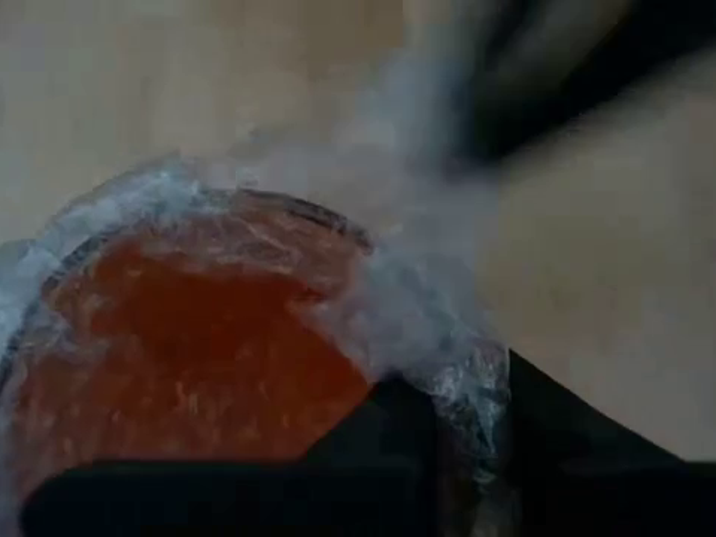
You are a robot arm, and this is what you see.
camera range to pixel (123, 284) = 90 millimeters.
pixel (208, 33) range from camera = 274 millimeters.
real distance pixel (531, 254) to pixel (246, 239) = 162 millimeters.
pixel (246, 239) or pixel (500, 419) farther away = Pixel (246, 239).
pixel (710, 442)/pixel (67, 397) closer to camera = Pixel (67, 397).
